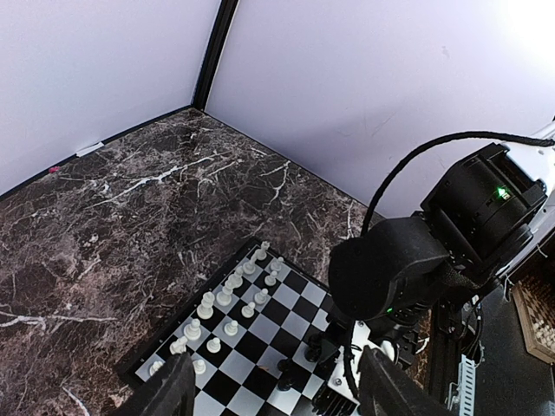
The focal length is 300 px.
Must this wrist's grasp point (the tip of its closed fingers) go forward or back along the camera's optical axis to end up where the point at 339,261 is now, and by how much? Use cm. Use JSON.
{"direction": "forward", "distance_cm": 11.0}

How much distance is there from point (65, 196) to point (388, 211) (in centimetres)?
70.9

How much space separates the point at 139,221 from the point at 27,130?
251 mm

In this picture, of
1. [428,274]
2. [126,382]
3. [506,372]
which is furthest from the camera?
[506,372]

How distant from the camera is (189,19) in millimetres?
558

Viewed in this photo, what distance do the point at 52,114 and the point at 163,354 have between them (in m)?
0.418

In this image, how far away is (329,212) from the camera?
600mm

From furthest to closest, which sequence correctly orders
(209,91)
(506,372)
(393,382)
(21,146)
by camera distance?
(209,91), (506,372), (21,146), (393,382)

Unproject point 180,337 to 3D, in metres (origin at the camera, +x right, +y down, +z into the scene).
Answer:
(-0.099, 0.143, 0.301)

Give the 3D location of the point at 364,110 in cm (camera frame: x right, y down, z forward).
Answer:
(21.6, -22.6, 63.2)

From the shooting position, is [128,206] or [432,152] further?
[432,152]

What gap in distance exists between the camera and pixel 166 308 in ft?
1.113

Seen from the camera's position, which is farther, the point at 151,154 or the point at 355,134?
the point at 355,134

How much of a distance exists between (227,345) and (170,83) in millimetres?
600

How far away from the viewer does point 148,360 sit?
27.1 cm

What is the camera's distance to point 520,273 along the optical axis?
0.618 m

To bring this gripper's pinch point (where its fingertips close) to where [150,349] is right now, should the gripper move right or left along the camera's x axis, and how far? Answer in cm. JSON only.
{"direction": "left", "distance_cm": 13.2}

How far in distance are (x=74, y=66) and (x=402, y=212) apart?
30.70 inches

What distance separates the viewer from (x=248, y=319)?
35.1 cm

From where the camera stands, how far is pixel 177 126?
25.13 inches

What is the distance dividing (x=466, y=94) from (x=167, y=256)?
0.653 m

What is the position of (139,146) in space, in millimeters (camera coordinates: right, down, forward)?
(-260, -126, 545)

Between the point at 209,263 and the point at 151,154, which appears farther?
the point at 151,154

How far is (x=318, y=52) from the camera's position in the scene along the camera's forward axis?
611 millimetres

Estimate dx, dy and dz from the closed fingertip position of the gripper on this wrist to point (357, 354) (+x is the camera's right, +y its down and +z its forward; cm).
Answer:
(7.3, 7.1, 13.6)

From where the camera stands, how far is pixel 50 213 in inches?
14.21

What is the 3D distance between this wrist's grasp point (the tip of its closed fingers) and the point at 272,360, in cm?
25.9
